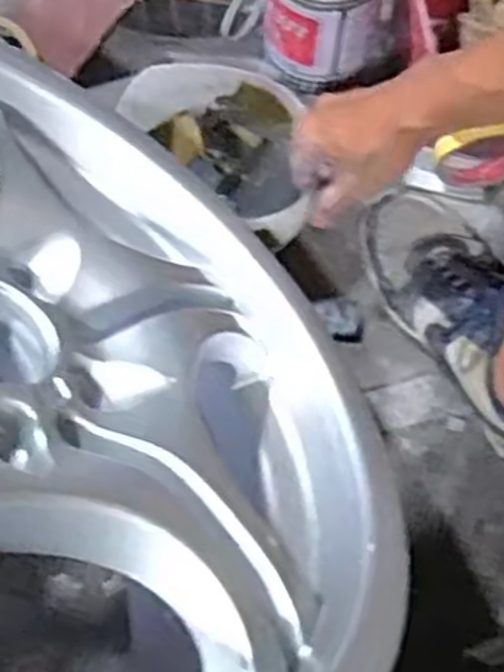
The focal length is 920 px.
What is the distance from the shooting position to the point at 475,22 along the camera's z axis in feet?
2.659

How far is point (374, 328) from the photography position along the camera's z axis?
0.760 meters

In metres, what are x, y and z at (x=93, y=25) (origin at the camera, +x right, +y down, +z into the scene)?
(-0.142, -0.278, 0.793)

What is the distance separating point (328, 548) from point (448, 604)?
0.220 m

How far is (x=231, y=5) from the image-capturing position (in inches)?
30.97

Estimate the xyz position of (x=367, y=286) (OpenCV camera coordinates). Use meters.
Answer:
(0.095, -0.043, 0.767)

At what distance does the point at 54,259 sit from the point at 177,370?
0.315 ft

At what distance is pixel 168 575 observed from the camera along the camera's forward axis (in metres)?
0.403

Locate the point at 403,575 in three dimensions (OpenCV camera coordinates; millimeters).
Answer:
(73, 113, 464)

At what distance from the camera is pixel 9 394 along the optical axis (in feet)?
1.392

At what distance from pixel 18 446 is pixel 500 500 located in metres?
0.412

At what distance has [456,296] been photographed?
694 millimetres

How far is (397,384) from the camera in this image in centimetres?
74.9

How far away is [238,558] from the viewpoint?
42.7 centimetres

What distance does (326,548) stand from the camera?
1.631 feet
